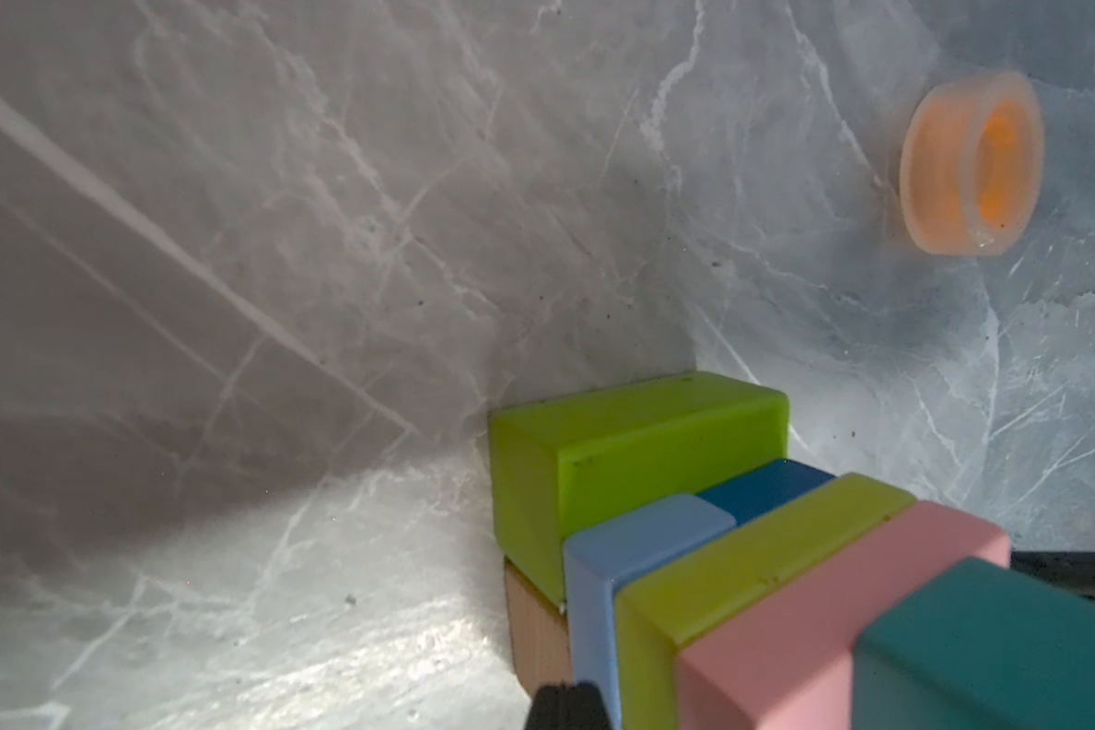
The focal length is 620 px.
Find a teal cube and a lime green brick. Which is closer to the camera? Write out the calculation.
Teal cube: pixel (1035, 712), depth ≈ 6.7 cm
Lime green brick: pixel (599, 452), depth ≈ 11.3 cm
Compare the depths: 6.7 < 11.3
Answer: teal cube
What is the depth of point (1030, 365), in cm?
26.2
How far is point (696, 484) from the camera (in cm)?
12.6
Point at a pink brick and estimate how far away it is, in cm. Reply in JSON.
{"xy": [765, 678], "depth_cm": 7.9}
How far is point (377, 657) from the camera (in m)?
0.129
